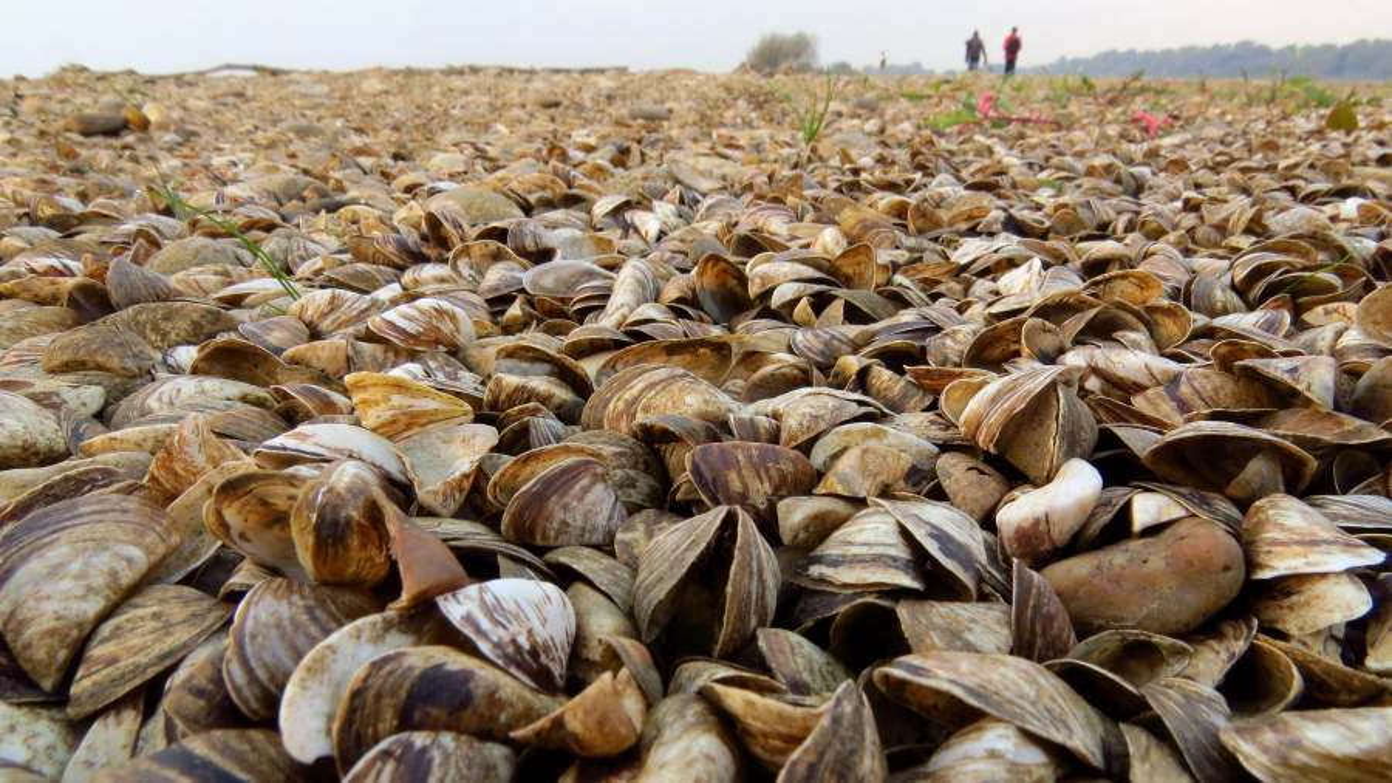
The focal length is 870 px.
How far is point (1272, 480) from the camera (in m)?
0.183
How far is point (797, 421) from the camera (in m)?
0.208
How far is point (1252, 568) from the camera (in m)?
0.168
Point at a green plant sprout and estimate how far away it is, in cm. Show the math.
Position in the image: (242, 239)
Endpoints: (152, 188), (299, 293)
Size in the image = √((299 - 152)² + (293 - 188)²) = 181 px
Actual size ≈ 6.5 cm
Distance = focal length · actual size / size in the image = 870 · 6.5 / 181 = 31.2 cm
